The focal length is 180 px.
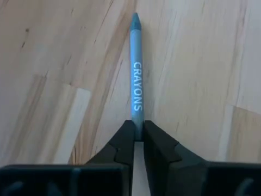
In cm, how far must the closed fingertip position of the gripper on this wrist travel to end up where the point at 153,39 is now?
5.7

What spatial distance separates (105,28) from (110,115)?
0.054 meters

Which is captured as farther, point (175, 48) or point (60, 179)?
point (175, 48)

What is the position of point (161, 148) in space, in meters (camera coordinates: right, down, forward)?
(0.012, 0.020, 0.069)

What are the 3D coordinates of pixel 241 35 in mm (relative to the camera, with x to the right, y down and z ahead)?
(72, -41, 116)

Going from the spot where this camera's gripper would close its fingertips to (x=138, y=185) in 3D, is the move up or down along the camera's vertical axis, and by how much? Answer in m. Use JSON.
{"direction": "down", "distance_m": 0.027}

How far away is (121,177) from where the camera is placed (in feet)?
0.112

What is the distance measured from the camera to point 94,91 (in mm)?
102

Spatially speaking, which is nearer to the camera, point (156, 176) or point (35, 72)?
point (156, 176)

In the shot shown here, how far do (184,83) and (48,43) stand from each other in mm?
85

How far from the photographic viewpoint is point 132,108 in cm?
9.8

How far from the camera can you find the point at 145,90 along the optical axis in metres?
0.104

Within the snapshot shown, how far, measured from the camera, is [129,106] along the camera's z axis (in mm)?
102

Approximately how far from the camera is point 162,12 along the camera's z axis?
114 millimetres

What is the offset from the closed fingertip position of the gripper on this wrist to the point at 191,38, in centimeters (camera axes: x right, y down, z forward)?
(3.2, -5.8, 0.3)

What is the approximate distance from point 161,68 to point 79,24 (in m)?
0.057

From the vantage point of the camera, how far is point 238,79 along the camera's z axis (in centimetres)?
11.0

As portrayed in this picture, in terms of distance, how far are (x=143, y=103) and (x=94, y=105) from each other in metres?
0.028

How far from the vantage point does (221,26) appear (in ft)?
0.380

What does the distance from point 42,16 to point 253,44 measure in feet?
0.443

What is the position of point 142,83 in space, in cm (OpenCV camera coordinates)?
(0.7, -0.9, 10.4)

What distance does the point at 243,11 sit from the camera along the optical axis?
0.119 meters

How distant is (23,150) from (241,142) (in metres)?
0.123

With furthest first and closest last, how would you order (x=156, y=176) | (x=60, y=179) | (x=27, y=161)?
(x=27, y=161) → (x=156, y=176) → (x=60, y=179)

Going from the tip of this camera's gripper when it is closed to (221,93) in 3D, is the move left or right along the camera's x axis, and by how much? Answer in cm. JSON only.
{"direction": "right", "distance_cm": 4.9}

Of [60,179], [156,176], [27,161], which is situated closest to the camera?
[60,179]
